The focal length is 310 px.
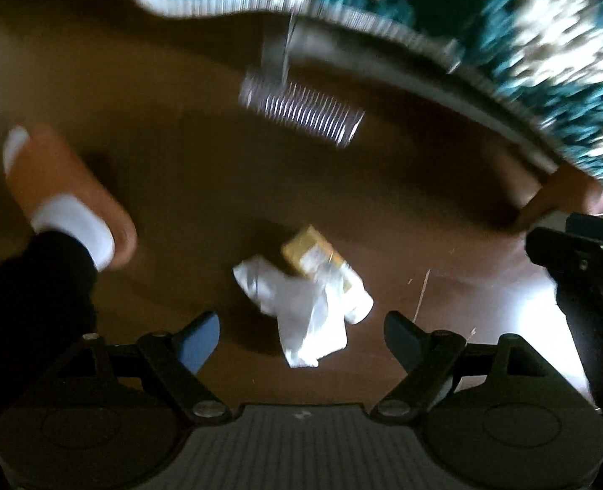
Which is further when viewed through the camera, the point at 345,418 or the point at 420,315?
the point at 420,315

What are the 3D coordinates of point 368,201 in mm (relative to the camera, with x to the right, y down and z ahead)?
(92, -60, 423)

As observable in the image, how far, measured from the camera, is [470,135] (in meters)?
0.439

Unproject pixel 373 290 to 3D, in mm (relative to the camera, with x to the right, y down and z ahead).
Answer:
(100, 63, 428)

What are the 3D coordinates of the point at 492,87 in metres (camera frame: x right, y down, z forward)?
(0.187, -0.153, 0.237)

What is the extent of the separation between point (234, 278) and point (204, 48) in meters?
0.347

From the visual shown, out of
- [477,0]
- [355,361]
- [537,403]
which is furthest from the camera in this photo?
[355,361]

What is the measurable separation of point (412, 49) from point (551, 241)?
0.274m

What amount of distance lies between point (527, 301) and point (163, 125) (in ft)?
2.206

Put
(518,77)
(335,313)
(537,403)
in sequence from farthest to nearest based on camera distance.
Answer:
(335,313)
(518,77)
(537,403)

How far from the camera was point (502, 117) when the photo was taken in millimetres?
318

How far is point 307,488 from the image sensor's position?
39mm

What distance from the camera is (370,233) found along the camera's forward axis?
42.4 cm

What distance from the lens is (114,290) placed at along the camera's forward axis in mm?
390

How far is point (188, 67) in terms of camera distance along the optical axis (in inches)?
15.46

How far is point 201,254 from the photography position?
0.402 metres

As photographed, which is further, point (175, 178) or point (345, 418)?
point (175, 178)

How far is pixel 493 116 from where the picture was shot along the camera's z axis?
32.0 centimetres

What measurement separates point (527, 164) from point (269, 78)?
18.71 inches

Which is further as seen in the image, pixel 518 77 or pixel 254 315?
pixel 254 315

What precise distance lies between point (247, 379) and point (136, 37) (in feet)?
1.858

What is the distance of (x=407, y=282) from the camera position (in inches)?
17.02

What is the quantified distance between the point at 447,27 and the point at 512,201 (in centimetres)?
37.6
